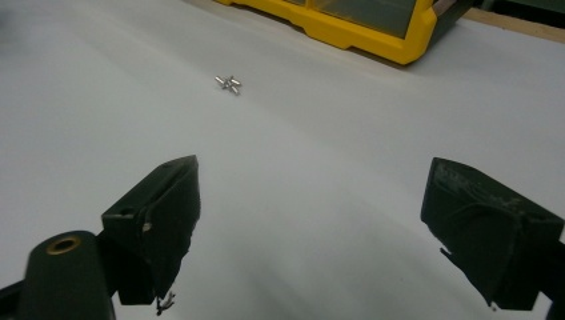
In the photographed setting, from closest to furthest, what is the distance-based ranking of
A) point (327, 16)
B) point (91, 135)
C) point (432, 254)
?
point (432, 254), point (91, 135), point (327, 16)

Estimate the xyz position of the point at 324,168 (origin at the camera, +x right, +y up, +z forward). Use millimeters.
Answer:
(31, -7, 211)

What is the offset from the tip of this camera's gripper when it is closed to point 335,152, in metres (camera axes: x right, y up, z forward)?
(0.031, 0.012, 0.108)

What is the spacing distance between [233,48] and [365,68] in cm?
14.7

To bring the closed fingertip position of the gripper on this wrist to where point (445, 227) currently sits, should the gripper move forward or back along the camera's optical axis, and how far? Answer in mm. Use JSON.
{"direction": "back", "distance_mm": 30}

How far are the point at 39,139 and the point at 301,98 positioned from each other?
0.222 metres

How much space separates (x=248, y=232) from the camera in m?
0.178

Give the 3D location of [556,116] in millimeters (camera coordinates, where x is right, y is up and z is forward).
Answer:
(231, 36, 242)

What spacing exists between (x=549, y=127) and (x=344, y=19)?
0.685ft

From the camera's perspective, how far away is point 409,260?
16.4 centimetres

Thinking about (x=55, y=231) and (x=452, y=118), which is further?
(x=452, y=118)

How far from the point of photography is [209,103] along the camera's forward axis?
262 millimetres

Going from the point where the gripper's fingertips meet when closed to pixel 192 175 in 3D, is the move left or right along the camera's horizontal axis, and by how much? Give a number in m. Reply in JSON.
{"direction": "left", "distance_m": 0.035}

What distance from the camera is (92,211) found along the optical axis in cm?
18.9

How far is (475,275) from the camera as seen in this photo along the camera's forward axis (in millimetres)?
73

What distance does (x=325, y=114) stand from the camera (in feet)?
0.820

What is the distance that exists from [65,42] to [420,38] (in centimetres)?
39.3

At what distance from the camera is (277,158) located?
0.715 ft

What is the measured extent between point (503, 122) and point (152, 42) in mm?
368

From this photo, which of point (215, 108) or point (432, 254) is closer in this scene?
point (432, 254)

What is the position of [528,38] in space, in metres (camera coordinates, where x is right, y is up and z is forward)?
(0.282, 0.139, 0.330)

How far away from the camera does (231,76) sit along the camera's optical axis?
28.5 cm

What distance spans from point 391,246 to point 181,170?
0.137 m

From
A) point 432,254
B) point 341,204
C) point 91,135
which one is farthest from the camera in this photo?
point 91,135

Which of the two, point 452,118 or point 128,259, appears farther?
point 452,118

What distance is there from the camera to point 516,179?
200 mm

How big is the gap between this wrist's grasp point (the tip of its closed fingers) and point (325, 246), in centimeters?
7.6
